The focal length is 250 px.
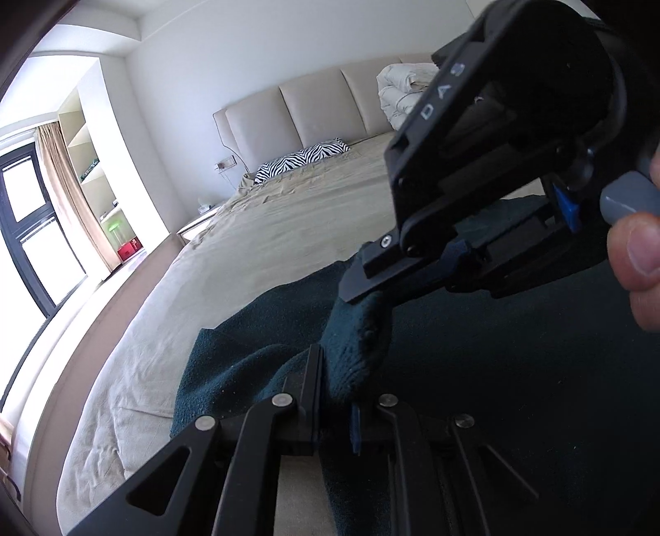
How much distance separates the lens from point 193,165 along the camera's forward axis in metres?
1.864

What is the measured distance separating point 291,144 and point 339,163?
0.786 m

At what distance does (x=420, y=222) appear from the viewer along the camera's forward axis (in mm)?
70

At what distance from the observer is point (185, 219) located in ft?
6.645

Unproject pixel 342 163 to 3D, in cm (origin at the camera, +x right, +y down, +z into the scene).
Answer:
(5.8, -55.1, 105.5)

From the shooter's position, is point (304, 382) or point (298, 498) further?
point (298, 498)

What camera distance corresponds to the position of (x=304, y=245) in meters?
0.433

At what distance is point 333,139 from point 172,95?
5.238 ft

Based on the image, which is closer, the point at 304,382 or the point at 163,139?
the point at 304,382

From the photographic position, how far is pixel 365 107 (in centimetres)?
141.7

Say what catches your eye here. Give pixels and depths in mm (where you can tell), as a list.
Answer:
- zebra-print pillow (300, 158): 1380 mm
- padded headboard (309, 107): 1442 mm
- bundled white duvet (404, 90): 957 mm
- dark teal knit sweater (474, 351)
- bedside table (198, 224)
- beige bed sheet (268, 247): 483 mm

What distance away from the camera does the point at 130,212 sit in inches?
66.43

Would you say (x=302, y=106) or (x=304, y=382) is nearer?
(x=304, y=382)

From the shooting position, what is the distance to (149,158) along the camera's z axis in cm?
162.7

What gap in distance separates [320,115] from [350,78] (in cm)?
35.4

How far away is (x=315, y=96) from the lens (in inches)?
54.85

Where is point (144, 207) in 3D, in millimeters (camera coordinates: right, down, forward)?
(-1591, -665, 1676)

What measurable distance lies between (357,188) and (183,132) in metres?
2.050
